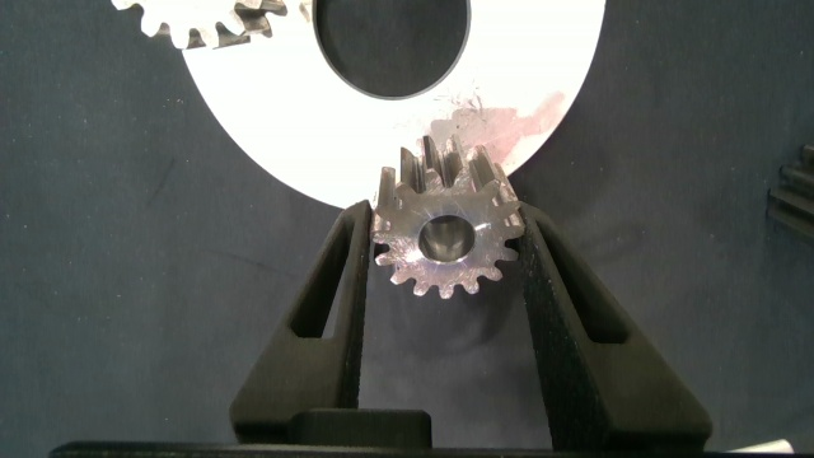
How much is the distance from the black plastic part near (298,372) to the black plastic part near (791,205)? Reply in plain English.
Straight line: 0.208 m.

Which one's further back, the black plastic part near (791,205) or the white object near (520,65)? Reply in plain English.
The black plastic part.

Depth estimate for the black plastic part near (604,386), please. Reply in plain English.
That's 0.069 m.

